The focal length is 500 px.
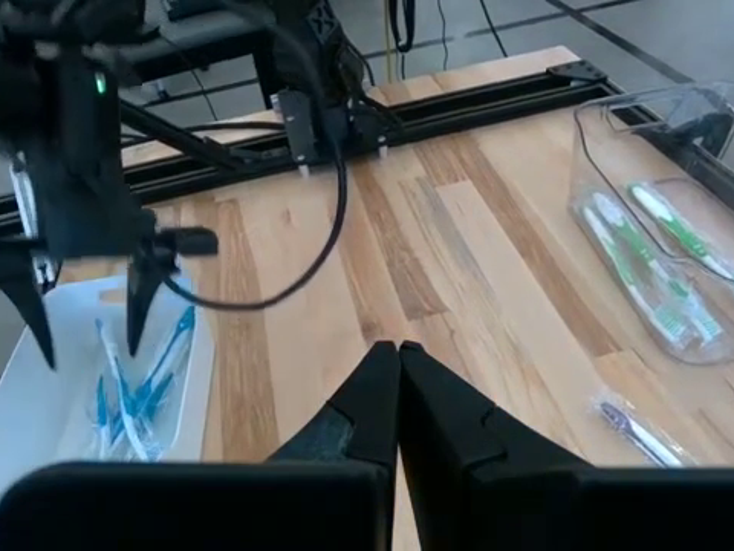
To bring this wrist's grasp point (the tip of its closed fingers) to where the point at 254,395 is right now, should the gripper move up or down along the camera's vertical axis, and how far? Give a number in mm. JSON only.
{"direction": "down", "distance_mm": 84}

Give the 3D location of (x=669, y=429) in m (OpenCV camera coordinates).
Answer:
(0.221, 0.113, 0.368)

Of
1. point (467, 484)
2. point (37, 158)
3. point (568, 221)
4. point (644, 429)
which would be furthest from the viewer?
point (568, 221)

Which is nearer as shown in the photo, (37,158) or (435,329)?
(37,158)

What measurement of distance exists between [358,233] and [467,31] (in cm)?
299.5

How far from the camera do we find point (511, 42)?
295.1cm

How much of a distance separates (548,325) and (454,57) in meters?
2.744

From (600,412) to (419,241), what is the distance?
0.242m

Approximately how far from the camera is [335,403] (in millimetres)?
75

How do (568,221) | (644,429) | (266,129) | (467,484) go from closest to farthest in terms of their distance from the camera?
(467,484), (644,429), (568,221), (266,129)

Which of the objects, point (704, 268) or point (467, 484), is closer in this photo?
point (467, 484)

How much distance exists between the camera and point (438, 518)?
7.3 centimetres

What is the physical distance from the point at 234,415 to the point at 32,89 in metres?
0.273

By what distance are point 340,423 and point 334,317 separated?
407mm

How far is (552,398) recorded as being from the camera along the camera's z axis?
0.393 meters

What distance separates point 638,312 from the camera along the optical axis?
44.1 cm

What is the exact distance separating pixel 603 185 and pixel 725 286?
14.7 cm

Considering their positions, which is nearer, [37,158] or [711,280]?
[37,158]

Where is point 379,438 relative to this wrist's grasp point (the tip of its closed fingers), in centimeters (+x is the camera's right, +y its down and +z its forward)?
(-0.5, 0.2, -4.5)

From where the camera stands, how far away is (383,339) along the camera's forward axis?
17.75 inches

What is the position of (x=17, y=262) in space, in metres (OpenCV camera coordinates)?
(-0.224, -0.008, 0.307)

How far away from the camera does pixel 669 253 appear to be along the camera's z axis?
18.62 inches

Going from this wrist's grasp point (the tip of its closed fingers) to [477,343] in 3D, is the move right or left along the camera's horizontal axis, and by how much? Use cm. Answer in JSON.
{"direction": "right", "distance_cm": 9.0}

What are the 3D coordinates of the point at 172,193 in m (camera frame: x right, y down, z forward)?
(-0.256, -0.107, 0.641)

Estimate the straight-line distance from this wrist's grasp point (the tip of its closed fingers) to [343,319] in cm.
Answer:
36.4

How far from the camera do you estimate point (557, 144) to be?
63.0cm

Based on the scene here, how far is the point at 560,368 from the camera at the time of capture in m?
0.412
